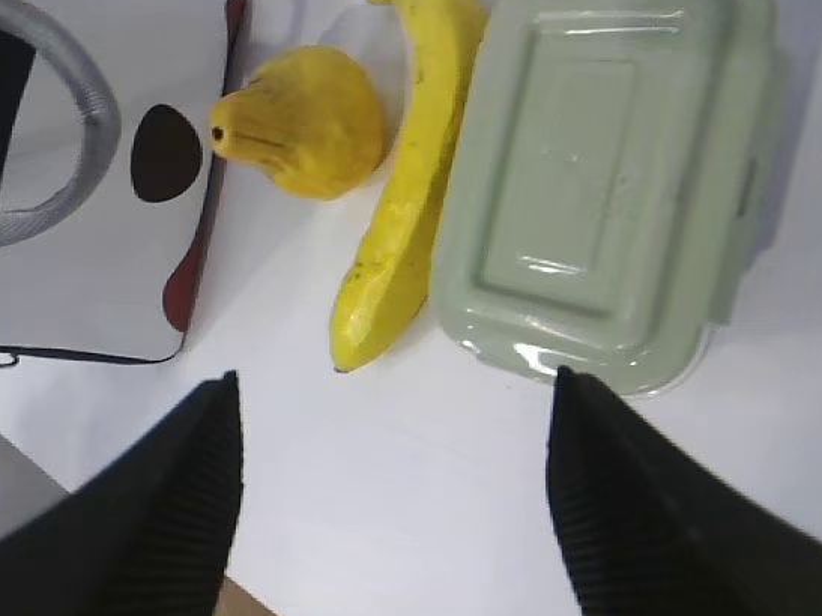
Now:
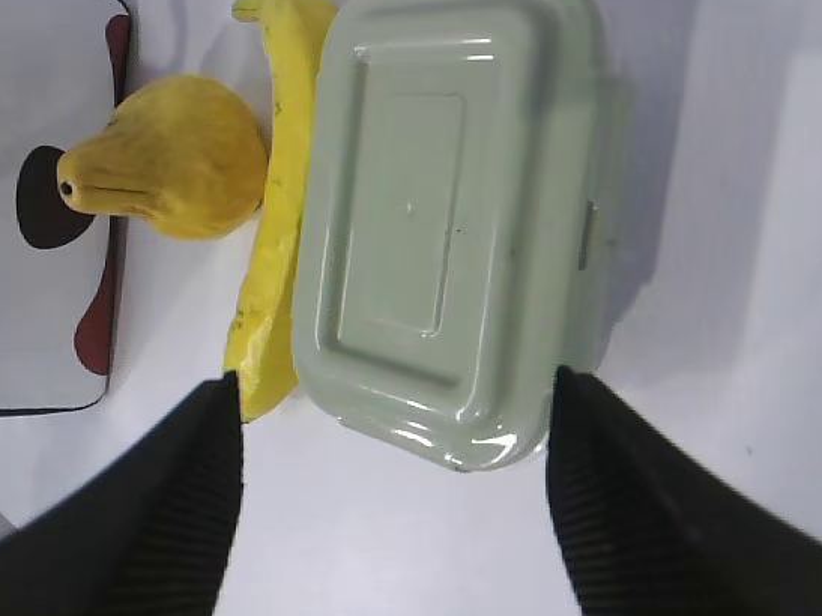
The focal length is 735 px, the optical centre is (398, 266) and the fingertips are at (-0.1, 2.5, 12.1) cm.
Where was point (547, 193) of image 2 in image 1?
[716, 147]
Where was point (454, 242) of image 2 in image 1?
[617, 190]
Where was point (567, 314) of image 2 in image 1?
[724, 255]
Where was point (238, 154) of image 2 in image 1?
[364, 120]
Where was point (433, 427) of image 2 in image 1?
[579, 355]
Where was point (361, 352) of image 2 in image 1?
[508, 288]
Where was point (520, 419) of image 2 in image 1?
[669, 349]
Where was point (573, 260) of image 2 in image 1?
[734, 207]
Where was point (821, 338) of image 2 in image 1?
out of view
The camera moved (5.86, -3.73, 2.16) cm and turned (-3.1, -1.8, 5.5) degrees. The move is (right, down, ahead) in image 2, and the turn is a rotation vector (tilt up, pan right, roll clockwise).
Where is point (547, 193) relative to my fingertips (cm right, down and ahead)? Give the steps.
Match in image 1: (716, 147)
Lens distortion: small
Without the rotation = (716, 147) rotated by (3.1, 1.8, -5.5) degrees = (732, 72)
Parallax in x = 732 - 547 = 185 px
Pixels from centre = 732 - 398 = 334 px
Depth = (focal length * move right - pixels from centre * move ahead) / parallax = (735 * 5.86 - 334 * 2.16) / 185 = (4307.1 - 721.44) / 185 = 3585.66 / 185 = 19.4 cm
Right of the camera = (x - centre x) * depth / focal length = (547 - 398) * 19.4 / 735 = 3.9 cm
Down from the camera = (y - centre y) * depth / focal length = (193 - 266) * 19.4 / 735 = -1.9 cm
Offset = (right, down, depth) - fingertips = (3.9, -1.9, 19.4) - (-0.1, 2.5, 12.1) = (4.0, -4.4, 7.3) cm
If I closed now, would that point be between the fingertips? no
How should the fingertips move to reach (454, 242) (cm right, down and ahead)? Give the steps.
Match in image 1: (617, 190)
Lens distortion: small
Without the rotation = (617, 190) rotated by (3.1, 1.8, -5.5) degrees = (634, 126)
Parallax in x = 634 - 454 = 180 px
Pixels from centre = 634 - 398 = 236 px
Depth = (focal length * move right - pixels from centre * move ahead) / parallax = (735 * 5.86 - 236 * 2.16) / 180 = (4307.1 - 509.76) / 180 = 3797.34 / 180 = 21.1 cm
Right of the camera = (x - centre x) * depth / focal length = (454 - 398) * 21.1 / 735 = 1.6 cm
Down from the camera = (y - centre y) * depth / focal length = (242 - 266) * 21.1 / 735 = -0.7 cm
Offset = (right, down, depth) - fingertips = (1.6, -0.7, 21.1) - (-0.1, 2.5, 12.1) = (1.7, -3.2, 9.0) cm
If I closed now, would that point be between the fingertips? no
